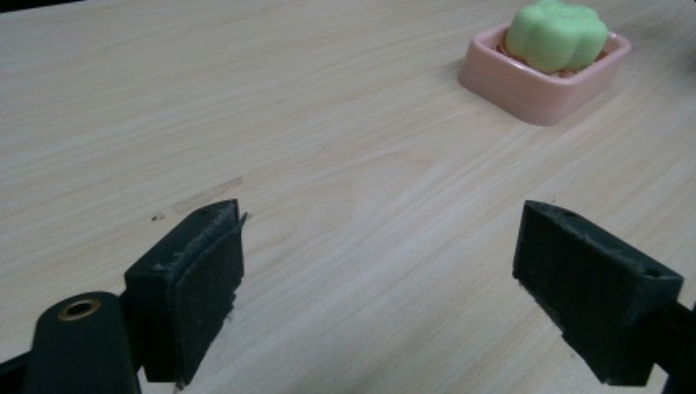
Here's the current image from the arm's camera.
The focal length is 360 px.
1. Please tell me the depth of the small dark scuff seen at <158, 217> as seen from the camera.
The depth is 18.3cm.
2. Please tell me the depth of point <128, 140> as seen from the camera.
The depth is 21.9cm.
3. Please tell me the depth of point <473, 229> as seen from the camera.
The depth is 19.1cm.
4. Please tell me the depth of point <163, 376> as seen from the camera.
The depth is 6.8cm.
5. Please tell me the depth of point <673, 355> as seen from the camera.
The depth is 6.1cm.
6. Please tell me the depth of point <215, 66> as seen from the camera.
The depth is 28.0cm.
